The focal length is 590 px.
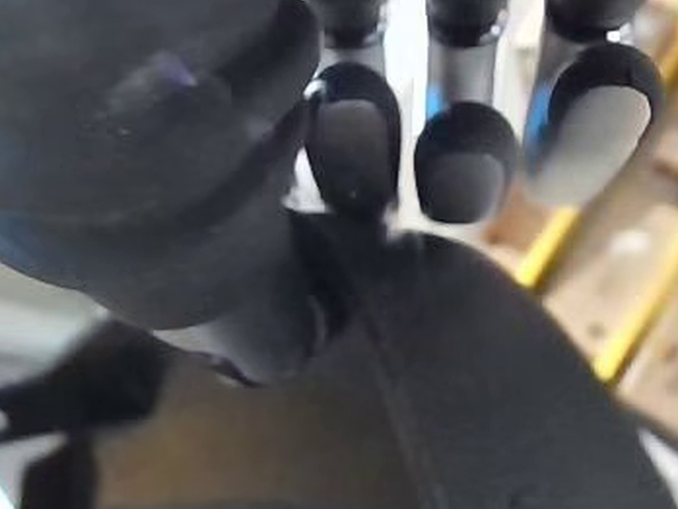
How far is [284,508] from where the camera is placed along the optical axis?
0.360 feet

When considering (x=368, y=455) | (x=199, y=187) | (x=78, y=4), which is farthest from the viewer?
(x=368, y=455)

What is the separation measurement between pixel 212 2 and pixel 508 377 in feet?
0.257

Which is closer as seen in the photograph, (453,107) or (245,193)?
(245,193)

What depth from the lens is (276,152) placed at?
0.075 m

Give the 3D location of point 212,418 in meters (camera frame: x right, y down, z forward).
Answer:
(-0.025, 0.033, 0.122)

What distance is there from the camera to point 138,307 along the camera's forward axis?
8.2cm

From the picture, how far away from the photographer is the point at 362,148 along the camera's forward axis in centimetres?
10.9

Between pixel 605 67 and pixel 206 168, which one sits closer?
pixel 206 168

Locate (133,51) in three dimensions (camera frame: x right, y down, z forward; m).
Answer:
(-0.019, -0.019, 0.055)

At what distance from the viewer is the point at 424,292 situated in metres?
0.107

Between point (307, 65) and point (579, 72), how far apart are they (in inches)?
2.41

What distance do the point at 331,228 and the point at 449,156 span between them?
0.093ft

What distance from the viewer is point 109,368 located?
0.466 ft

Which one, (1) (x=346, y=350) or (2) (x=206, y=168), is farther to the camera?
(1) (x=346, y=350)

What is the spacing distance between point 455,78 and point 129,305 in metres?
0.081

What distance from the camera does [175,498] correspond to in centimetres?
12.6

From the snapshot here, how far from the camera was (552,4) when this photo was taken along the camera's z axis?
0.103 meters

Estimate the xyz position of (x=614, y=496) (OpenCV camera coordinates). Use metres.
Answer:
(0.047, 0.041, 0.099)

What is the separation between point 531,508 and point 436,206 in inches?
2.30

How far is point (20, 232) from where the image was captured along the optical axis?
7.1 centimetres

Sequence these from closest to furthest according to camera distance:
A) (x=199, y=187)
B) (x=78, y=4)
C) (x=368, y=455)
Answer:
(x=78, y=4) → (x=199, y=187) → (x=368, y=455)

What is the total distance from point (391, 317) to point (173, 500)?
64mm
